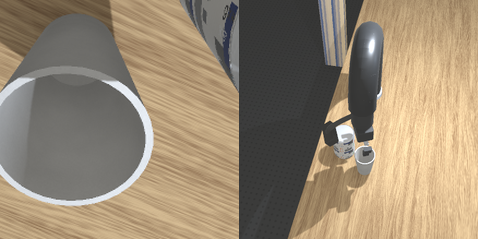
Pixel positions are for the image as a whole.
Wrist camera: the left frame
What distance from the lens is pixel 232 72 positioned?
135 millimetres

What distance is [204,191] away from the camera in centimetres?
30.3

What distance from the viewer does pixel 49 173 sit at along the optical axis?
18.4cm

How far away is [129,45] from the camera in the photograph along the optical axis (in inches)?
9.45

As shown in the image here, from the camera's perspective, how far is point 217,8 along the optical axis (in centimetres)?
14.3

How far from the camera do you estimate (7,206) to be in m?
0.303

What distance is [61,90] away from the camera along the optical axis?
0.239 metres

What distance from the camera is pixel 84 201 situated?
17.6 cm

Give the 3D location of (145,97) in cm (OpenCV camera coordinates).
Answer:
(1.6, -1.4, 25.9)

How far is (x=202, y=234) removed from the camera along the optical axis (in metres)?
0.326
